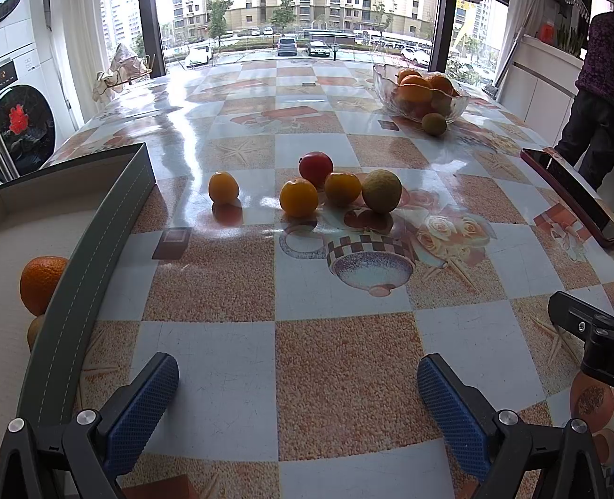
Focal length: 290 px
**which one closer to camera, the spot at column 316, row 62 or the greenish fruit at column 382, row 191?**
The greenish fruit at column 382, row 191 is in front.

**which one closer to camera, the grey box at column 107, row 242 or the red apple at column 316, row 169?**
The grey box is in front.

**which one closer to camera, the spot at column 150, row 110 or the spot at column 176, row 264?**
The spot at column 176, row 264 is in front.

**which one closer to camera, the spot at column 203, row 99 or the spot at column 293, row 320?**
The spot at column 293, row 320 is in front.

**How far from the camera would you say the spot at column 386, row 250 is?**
It's 6.3 inches away.

